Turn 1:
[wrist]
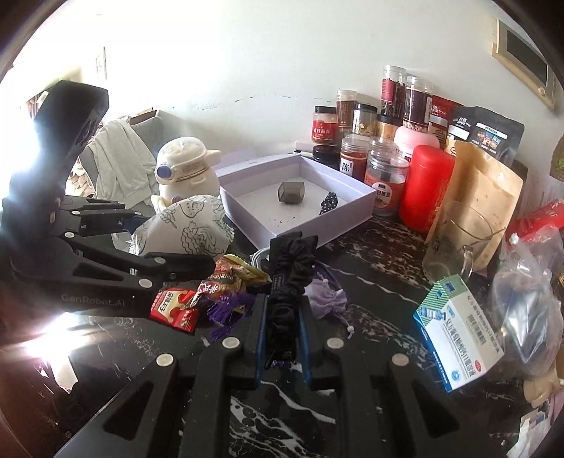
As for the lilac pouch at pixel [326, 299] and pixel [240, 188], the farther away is pixel [240, 188].
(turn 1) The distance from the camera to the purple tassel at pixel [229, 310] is 21 cm.
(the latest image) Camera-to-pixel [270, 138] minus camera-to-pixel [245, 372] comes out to 64 cm.
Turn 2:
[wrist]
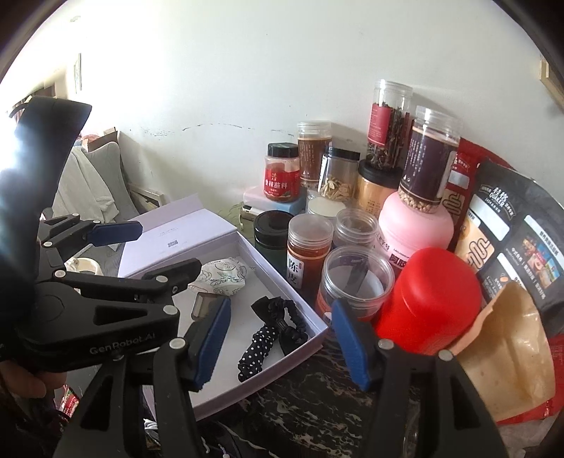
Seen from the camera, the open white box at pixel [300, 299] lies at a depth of 27 cm.
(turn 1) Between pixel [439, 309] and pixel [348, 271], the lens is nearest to pixel [439, 309].
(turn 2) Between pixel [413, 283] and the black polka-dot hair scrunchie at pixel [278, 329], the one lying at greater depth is the black polka-dot hair scrunchie at pixel [278, 329].
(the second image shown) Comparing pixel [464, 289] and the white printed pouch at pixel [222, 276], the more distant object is the white printed pouch at pixel [222, 276].
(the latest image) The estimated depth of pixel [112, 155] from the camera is 67 cm.
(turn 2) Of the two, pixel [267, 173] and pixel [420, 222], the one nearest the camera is pixel [420, 222].
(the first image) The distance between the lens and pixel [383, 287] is 27 cm.
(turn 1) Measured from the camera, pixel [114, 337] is 21 cm away.
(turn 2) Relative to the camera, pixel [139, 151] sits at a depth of 73 cm.
